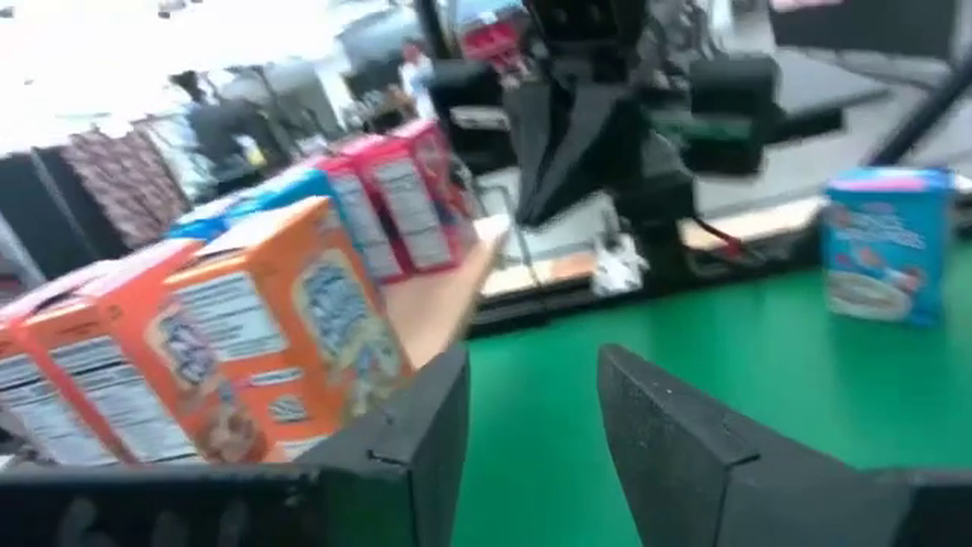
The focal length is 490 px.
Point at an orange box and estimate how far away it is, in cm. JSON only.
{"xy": [278, 295], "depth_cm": 19.8}
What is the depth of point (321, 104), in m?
5.047
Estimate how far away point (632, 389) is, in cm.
8.5
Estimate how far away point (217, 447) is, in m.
0.248
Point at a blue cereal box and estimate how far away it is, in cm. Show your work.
Location: (889, 210)
Edge pixels: (881, 319), (892, 169)
Size in pixels = sqrt((892 - 881)^2 + (319 - 169)^2) = 150 px
Actual size: about 12.5 cm
Depth = focal length * actual size / size in pixels = 490 * 12.5 / 150 = 40.8 cm
